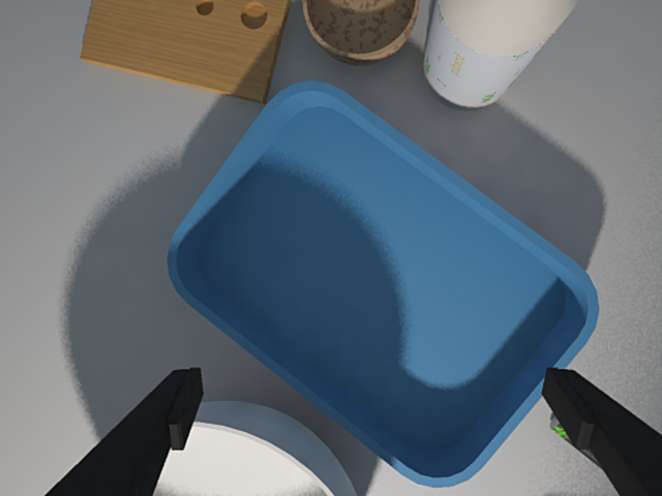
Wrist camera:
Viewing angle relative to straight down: 7°
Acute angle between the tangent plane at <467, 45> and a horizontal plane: 90°
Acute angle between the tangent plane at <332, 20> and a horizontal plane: 0°
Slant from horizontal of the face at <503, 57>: 90°
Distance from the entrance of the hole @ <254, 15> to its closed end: 5 millimetres
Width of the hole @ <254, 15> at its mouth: 17 millimetres
